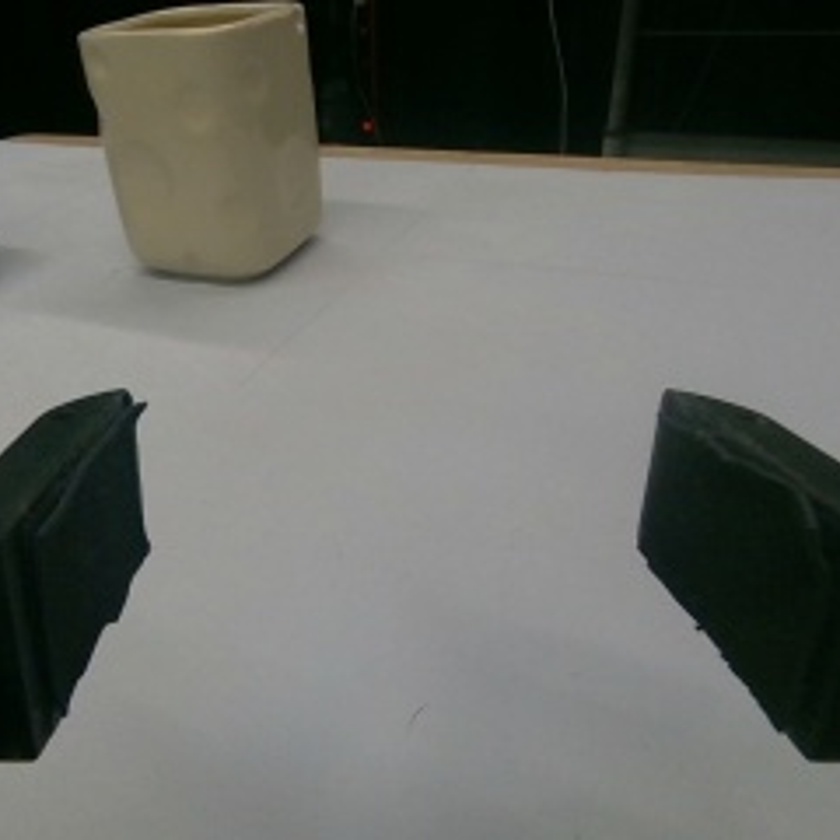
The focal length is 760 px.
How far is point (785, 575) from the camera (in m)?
0.076
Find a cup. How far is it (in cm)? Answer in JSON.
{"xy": [194, 68], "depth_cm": 29.6}
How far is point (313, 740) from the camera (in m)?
0.156
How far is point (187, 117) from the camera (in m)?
0.307
